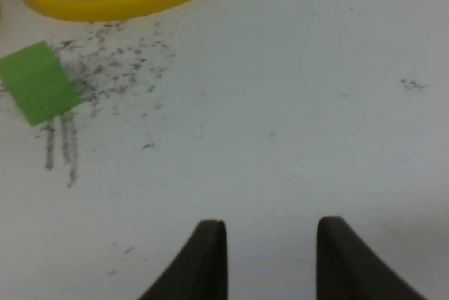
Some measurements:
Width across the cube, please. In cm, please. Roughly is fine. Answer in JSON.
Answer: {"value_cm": 3}
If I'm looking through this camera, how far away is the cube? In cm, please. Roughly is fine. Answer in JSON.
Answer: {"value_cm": 32}
